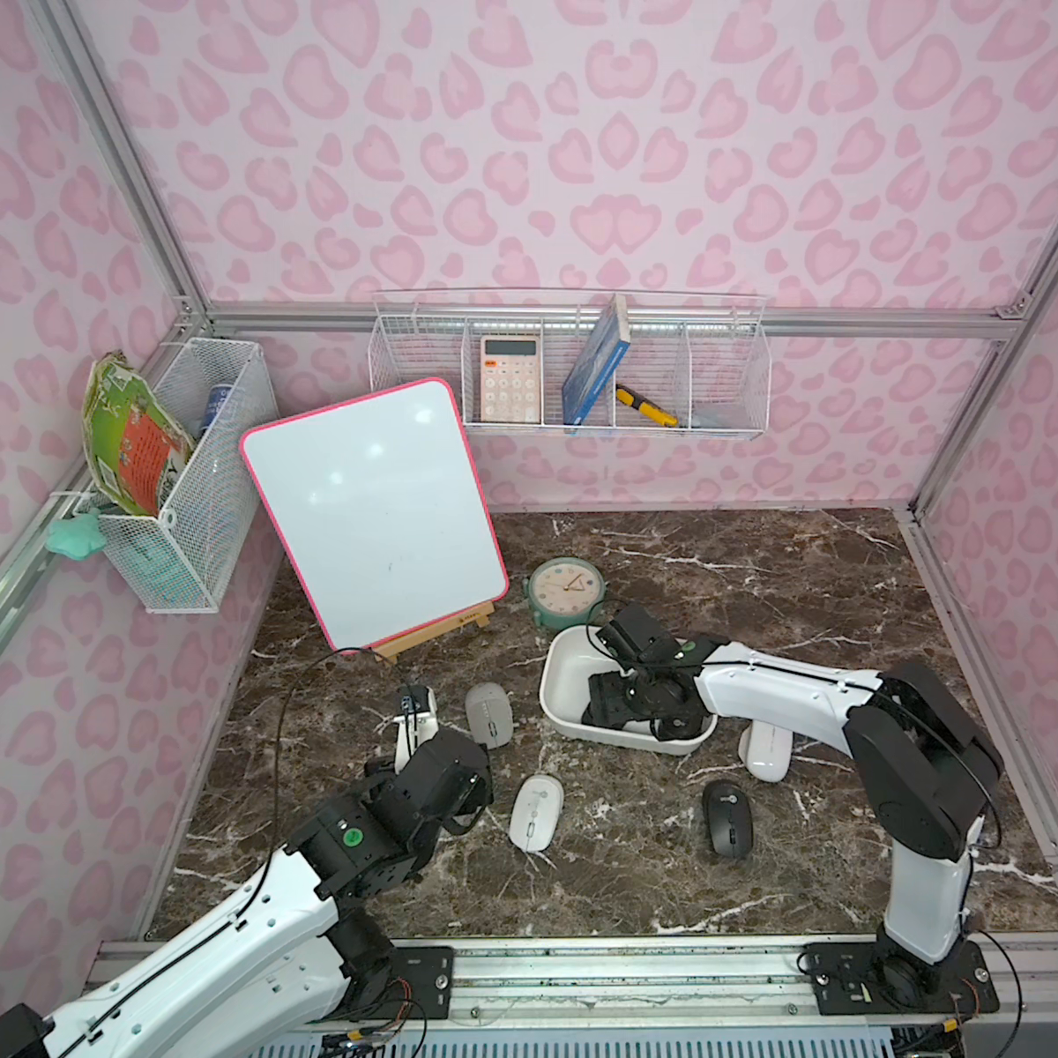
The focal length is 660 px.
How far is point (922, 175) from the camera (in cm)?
84.5
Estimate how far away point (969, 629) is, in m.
1.11
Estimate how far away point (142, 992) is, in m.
0.45
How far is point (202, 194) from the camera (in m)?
0.85
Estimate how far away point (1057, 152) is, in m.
0.82
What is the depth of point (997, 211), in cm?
87.3
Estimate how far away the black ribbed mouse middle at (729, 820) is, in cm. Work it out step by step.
Physical size ≈ 9.8 cm
Opposite edges: (729, 780), (729, 859)
Apparent size = 859 - 780 = 79 px
Distance = focal length × physical size / apparent size = 660 × 9.8 / 79 = 81.9 cm
